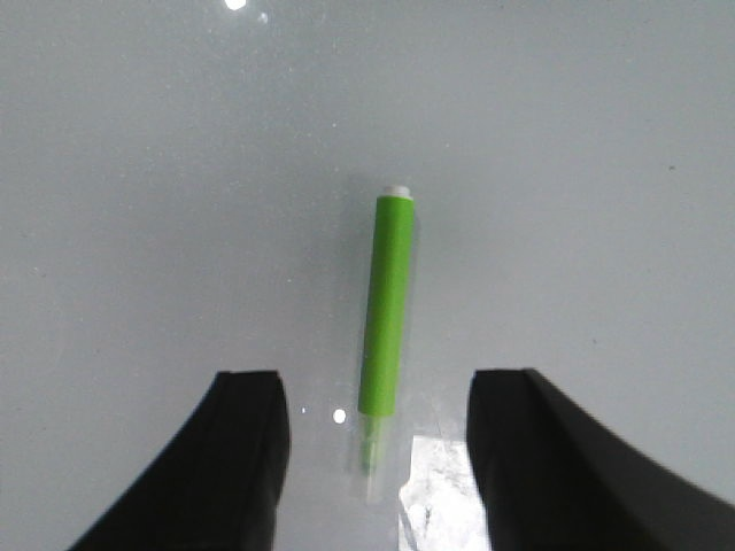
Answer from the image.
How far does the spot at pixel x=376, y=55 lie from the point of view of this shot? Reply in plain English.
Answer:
The spot at pixel x=376, y=55 has a depth from the camera of 25.7 cm.
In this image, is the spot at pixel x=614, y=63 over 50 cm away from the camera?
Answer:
No.
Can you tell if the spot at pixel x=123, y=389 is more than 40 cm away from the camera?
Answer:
No.
